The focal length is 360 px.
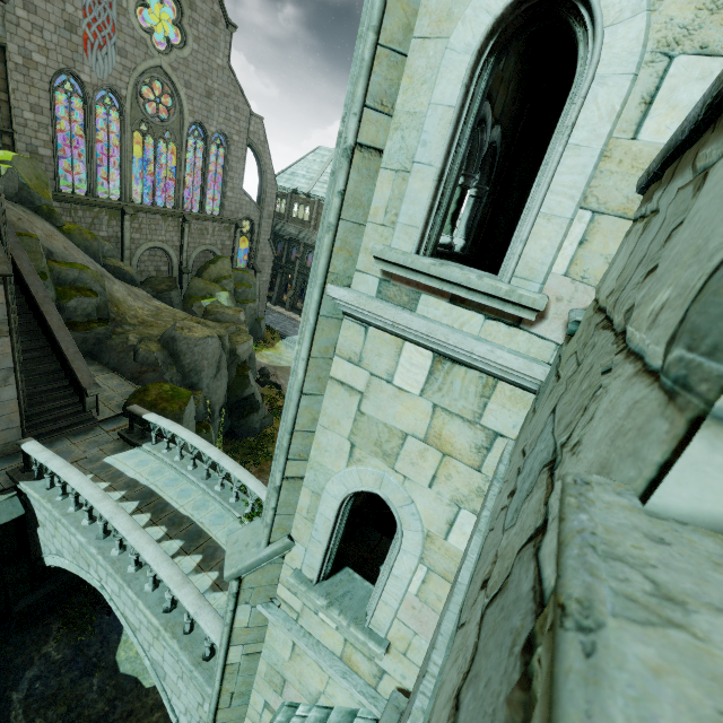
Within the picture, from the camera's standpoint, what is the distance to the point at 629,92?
230 cm

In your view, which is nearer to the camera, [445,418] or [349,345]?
[445,418]

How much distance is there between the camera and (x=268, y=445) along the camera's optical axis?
2425cm

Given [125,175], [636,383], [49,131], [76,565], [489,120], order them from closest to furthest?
[636,383]
[489,120]
[76,565]
[49,131]
[125,175]

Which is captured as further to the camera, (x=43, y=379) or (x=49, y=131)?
(x=49, y=131)

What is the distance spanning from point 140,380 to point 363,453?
16340 mm

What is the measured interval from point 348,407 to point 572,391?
285 cm

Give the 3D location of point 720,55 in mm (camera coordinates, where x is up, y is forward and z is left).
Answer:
(1765, 2088, -2072)

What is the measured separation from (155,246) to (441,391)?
3296 centimetres

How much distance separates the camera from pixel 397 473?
12.5 ft

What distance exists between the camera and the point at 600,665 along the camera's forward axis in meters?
0.27

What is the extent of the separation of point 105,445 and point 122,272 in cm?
1590

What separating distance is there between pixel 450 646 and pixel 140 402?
16305mm

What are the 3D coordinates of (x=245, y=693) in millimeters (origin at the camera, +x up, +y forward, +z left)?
(-5754, 6273, 2009)

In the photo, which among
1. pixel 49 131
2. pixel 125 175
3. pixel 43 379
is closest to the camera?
pixel 43 379

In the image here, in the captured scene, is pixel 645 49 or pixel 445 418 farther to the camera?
pixel 445 418

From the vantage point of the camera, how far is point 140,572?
8742 mm

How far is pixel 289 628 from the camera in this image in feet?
16.8

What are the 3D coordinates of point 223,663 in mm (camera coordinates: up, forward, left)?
(-4715, 5641, 2159)

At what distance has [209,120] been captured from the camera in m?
29.5

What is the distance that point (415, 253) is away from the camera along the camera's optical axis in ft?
10.4

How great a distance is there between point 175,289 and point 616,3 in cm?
3151

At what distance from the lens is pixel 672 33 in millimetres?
2160
